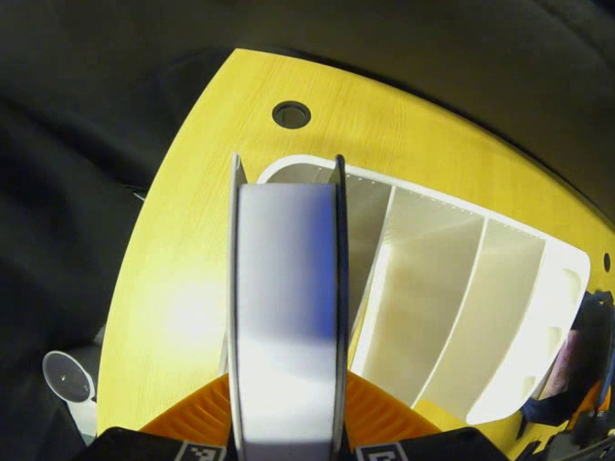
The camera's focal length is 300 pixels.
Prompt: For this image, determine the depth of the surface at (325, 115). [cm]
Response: It's 39.5 cm away.

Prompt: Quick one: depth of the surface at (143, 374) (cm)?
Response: 28.5 cm.

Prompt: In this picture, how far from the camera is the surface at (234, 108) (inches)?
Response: 14.7 in or so.

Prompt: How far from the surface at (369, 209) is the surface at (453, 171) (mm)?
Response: Approximately 302 mm.

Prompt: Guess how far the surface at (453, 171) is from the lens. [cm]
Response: Its depth is about 41.7 cm.

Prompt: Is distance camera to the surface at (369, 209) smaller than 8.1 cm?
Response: no

